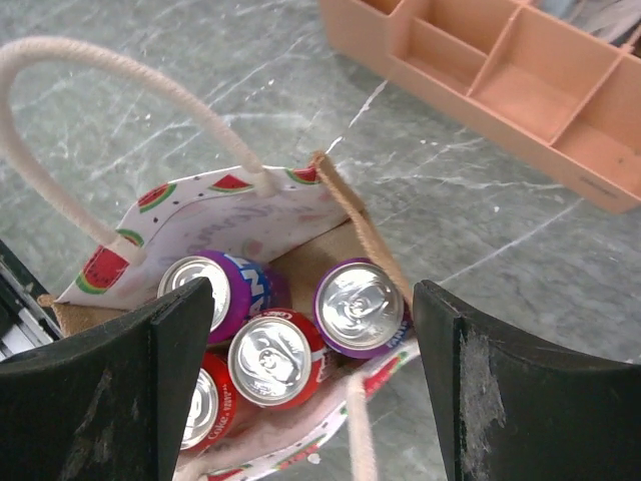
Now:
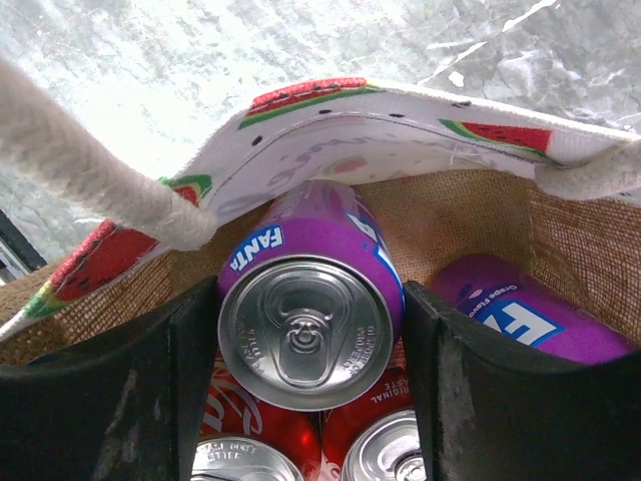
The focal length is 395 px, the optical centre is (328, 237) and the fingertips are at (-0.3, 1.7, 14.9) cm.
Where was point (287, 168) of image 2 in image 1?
[196, 243]
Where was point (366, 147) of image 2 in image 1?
[242, 229]
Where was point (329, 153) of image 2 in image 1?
[224, 237]
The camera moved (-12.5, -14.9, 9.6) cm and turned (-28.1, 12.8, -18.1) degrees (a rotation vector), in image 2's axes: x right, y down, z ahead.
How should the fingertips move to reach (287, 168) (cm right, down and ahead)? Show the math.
Same point in image 1: (196, 243)
Lens distortion: small
With the camera's turn undone = (196, 243) rotated by (28.1, -12.8, 18.1) degrees = (98, -51)
Disparity in y = -51 - 168 = -219 px
Pixels from centre = -51 - 237 = -288 px
Depth = (focal length * move down - pixels from centre * move ahead) / disparity = (395 * (-14.9) - (-288) * 9.6) / (-219) = (-5885.5 - (-2764.8)) / (-219) = -3120.7 / (-219) = 14.2 cm
Right of the camera = (x - centre x) * depth / focal length = (287 - 328) * 14.2 / 395 = -1.5 cm
Down from the camera = (y - centre y) * depth / focal length = (168 - 237) * 14.2 / 395 = -2.5 cm
Offset = (right, down, depth) - fingertips = (-1.5, -2.5, 14.2) - (-0.3, 1.7, 14.9) = (-1.2, -4.2, -0.7) cm
Between the fingers? no
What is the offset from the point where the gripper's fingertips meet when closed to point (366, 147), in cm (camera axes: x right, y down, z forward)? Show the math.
Same point in image 1: (242, 229)
Lens distortion: small
With the camera's turn undone = (242, 229) rotated by (28.1, -12.8, 18.1) degrees = (163, -45)
Disparity in x = 163 - 366 = -203 px
Pixels from centre = 163 - 328 = -165 px
Depth = (focal length * move right - pixels from centre * move ahead) / disparity = (395 * (-12.5) - (-165) * 9.6) / (-203) = (-4937.5 - (-1584)) / (-203) = -3353.5 / (-203) = 16.5 cm
Right of the camera = (x - centre x) * depth / focal length = (366 - 328) * 16.5 / 395 = 1.6 cm
Down from the camera = (y - centre y) * depth / focal length = (147 - 237) * 16.5 / 395 = -3.8 cm
Offset = (right, down, depth) - fingertips = (1.6, -3.8, 16.5) - (-0.3, 1.7, 14.9) = (1.9, -5.5, 1.6) cm
Between the fingers? no
